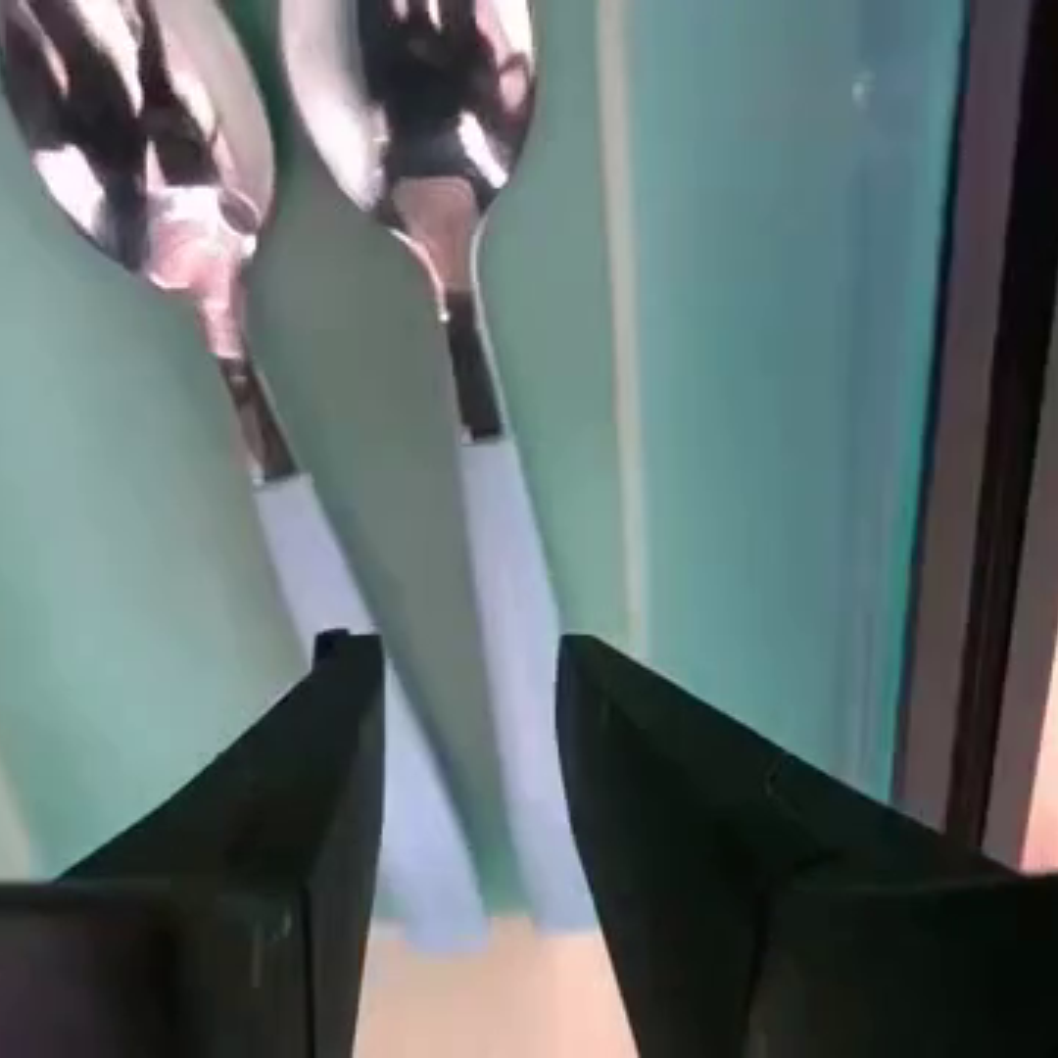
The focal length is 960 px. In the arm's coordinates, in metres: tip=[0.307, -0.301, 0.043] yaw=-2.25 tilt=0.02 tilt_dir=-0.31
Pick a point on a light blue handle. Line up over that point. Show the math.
Light blue handle: at (518, 618)
Spot straight below the gripper: (471, 565)
Gap right in the image ≈ 0.008 m
Gap up in the image ≈ -0.008 m
Image right, in the arm's axes = (cos(yaw), sin(yaw)) = (cos(-2.25), sin(-2.25)) = (-0.628, -0.778)
Image up, in the arm's axes = (-sin(yaw), cos(yaw)) = (0.778, -0.628)
Move = gap right × image right + gap up × image up = 0.008 × (-0.628, -0.778) + (-0.008) × (0.778, -0.628) = (-0.011, -0.001) m
Goal = tip + move = (0.307, -0.301) + (-0.011, -0.001) = (0.296, -0.302) m
Distance to move = √((-0.011)² + (-0.001)²) = 0.011 m
Lined up to begin with (within 0.02 m)? 0.011 < 0.02, so yes
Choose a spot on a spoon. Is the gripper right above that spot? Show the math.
Spoon: at (127, 83)
Spot straight below the gripper: (471, 565)
Gap right in the image ≈ -0.043 m
Gap up in the image ≈ 0.066 m
Image right, in the arm's axes = (cos(yaw), sin(yaw)) = (cos(-2.25), sin(-2.25)) = (-0.628, -0.778)
Image up, in the arm's axes = (-sin(yaw), cos(yaw)) = (0.778, -0.628)
Move = gap right × image right + gap up × image up = -0.043 × (-0.628, -0.778) + 0.066 × (0.778, -0.628) = (0.078, -0.008) m
Goal = tip + move = (0.307, -0.301) + (0.078, -0.008) = (0.385, -0.309) m
Distance to move = √(0.078² + (-0.008)²) = 0.078 m
Lined up (within 0.02 m)? 0.078 ≥ 0.02, so no
